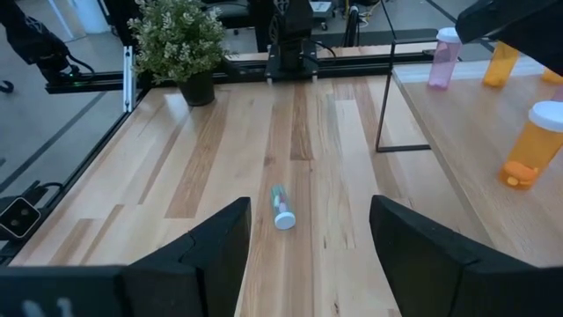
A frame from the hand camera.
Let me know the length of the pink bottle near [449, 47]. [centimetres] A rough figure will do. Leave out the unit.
6

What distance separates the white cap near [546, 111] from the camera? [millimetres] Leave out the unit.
183

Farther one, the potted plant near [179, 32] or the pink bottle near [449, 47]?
potted plant

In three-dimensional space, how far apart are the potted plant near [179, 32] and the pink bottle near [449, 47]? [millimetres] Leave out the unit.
425

